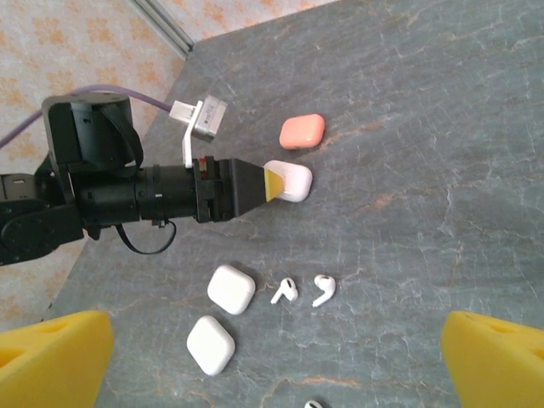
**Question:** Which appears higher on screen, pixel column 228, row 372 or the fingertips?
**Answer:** the fingertips

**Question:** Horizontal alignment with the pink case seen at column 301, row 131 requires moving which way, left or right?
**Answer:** right

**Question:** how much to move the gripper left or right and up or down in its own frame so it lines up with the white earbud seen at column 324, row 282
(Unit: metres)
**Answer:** right: 0.046 metres and down: 0.136 metres

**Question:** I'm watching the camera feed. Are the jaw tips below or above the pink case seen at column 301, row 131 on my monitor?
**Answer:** below

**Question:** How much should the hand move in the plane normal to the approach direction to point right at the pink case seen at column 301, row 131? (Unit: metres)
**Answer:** right: 0.032 metres and down: 0.031 metres

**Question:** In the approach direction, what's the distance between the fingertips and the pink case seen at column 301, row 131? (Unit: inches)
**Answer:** ~13.5 inches

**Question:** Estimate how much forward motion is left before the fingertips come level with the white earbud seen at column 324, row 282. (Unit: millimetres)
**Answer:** ~183 millimetres

